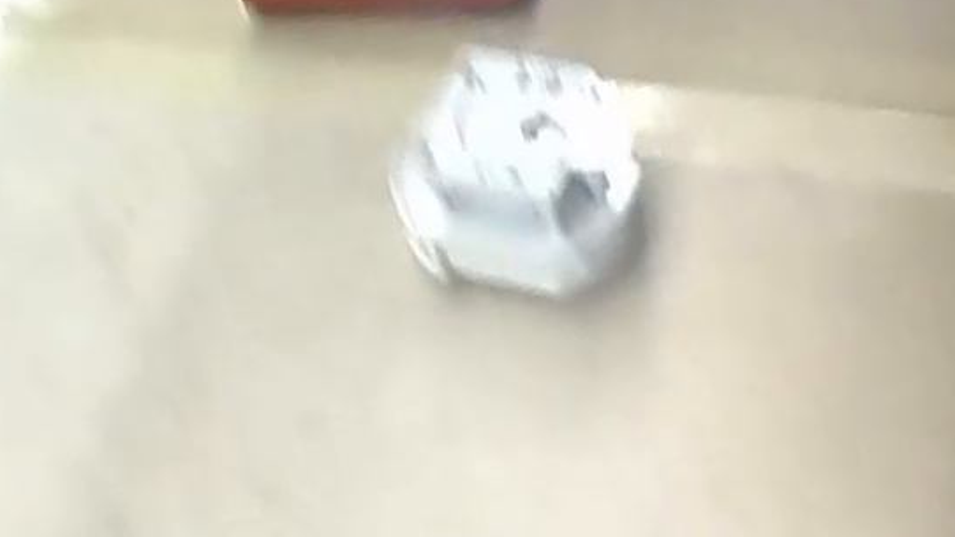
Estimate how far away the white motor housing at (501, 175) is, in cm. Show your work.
Edge pixels: (515, 51), (515, 296)
Real size ~ 7.2 cm
Size in pixels = 296 - 51 = 245 px
Focal length ~ 1200 px
Distance from the camera = focal length * real size / size in pixels = 1200 * 7.2 / 245 = 35.3 cm
